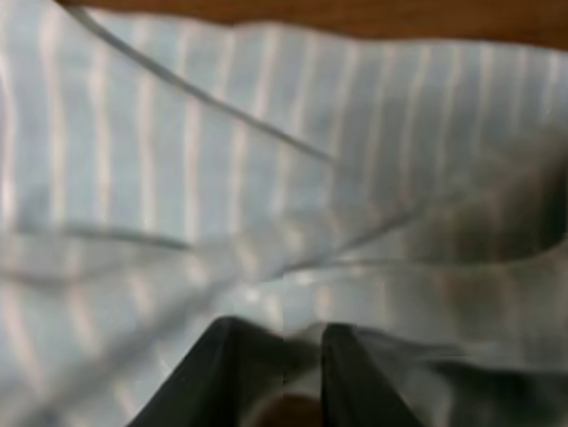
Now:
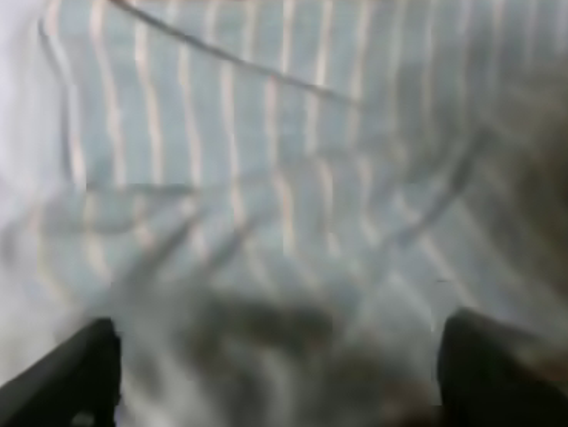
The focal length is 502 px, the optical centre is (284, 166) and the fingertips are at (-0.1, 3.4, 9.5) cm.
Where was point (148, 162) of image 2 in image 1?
[92, 202]
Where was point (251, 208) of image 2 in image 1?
[211, 276]
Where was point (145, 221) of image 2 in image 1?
[80, 277]
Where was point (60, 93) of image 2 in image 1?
out of view
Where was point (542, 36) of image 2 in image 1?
[528, 106]
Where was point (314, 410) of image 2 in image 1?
out of view
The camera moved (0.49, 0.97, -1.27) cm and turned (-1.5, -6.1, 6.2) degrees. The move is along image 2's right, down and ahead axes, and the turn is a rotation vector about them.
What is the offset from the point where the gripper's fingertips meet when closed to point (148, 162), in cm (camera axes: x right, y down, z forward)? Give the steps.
Same point in image 1: (92, 202)
Lens distortion: small
Corrected for the turn = (92, 202) rotated by (1.5, 6.1, -6.2) degrees = (155, 205)
Shift in y = 205 - 162 = 43 px
Pixels from centre = 205 - 166 = 39 px
Depth = (focal length × move down - pixels from centre × move ahead) / shift = (502 × 0.97 - 39 × (-1.27)) / 43 = (486.94 - (-49.53)) / 43 = 536.47 / 43 = 12.5 cm
Right of the camera = (x - centre x) × depth / focal length = (148 - 284) × 12.5 / 502 = -3.4 cm
Down from the camera = (y - centre y) × depth / focal length = (162 - 166) × 12.5 / 502 = -0.1 cm
From the fingertips = (right, down, depth) - fingertips = (-3.4, -0.1, 12.5) - (-0.1, 3.4, 9.5) = (-3.3, -3.5, 3.0) cm
Would the fingertips close on that exact spot? no
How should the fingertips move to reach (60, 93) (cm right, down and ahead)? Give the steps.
Same point in image 1: out of view, so can't triangulate
Estimated depth ≈ 12.7 cm
Right of the camera = (x - centre x) × depth / focal length = (60 - 284) × 12.7 / 502 = -5.7 cm
Down from the camera = (y - centre y) × depth / focal length = (93 - 166) × 12.7 / 502 = -1.8 cm
From the fingertips = (right, down, depth) - fingertips = (-5.7, -1.8, 12.7) - (-0.1, 3.4, 9.5) = (-5.6, -5.2, 3.2) cm
Would the fingertips close on that exact spot? no
